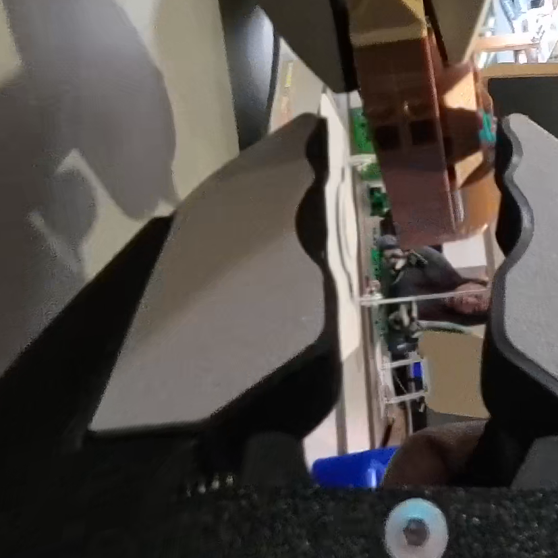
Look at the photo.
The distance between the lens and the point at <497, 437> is 17.2 cm.
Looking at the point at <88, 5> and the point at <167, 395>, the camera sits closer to the point at <167, 395>.
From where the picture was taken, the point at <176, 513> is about 6.1 cm away.
